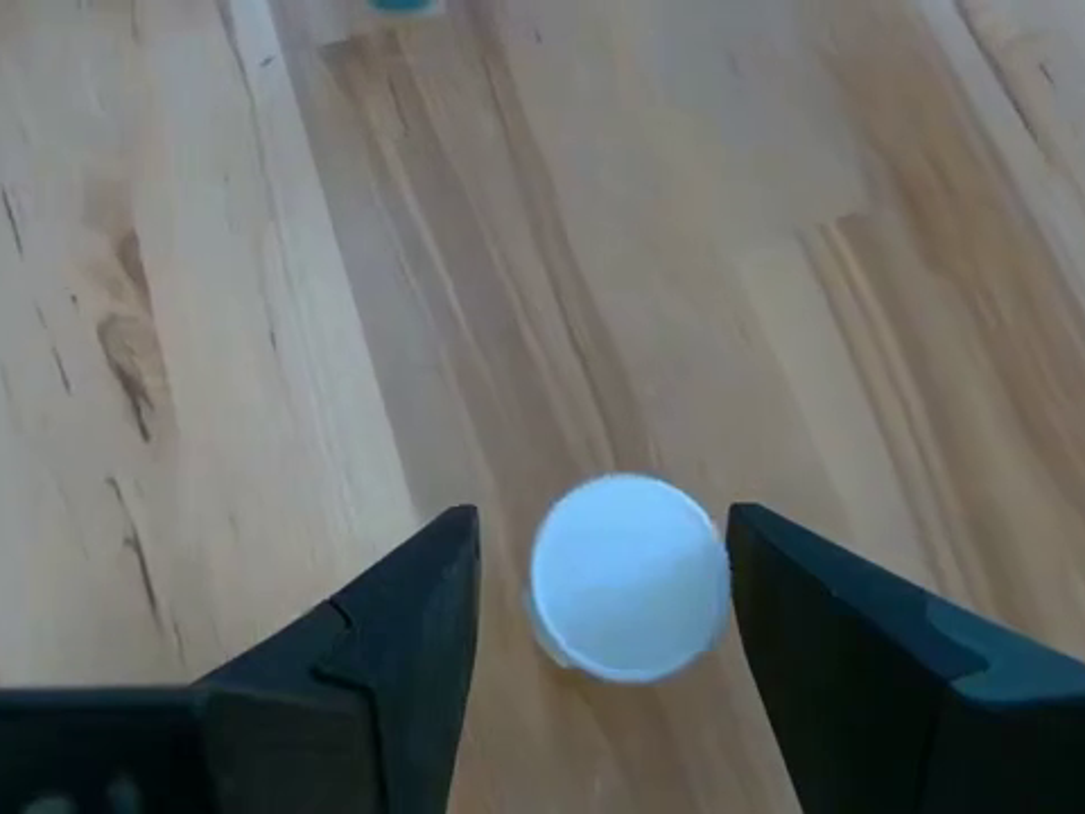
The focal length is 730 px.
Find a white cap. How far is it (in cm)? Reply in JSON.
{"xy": [627, 575], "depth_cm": 9.4}
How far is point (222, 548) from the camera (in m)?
0.151
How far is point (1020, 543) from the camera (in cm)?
15.8
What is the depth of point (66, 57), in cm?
18.2
